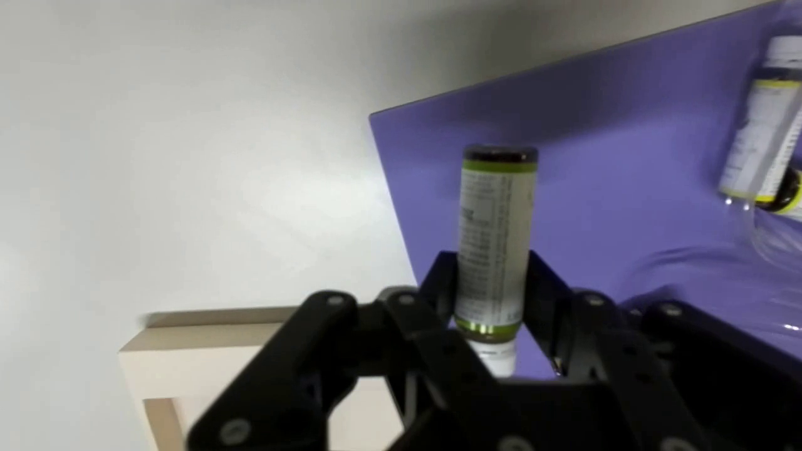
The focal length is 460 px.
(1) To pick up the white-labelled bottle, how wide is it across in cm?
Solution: Approximately 2.3 cm.
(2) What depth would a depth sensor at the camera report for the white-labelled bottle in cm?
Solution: Approximately 14.7 cm.
